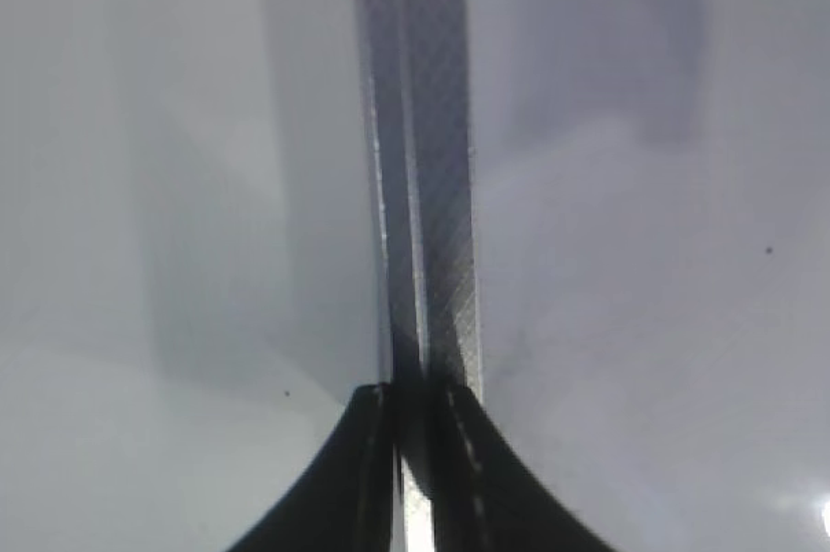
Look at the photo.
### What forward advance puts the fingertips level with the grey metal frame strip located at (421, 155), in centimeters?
1.4 cm along the approach axis.

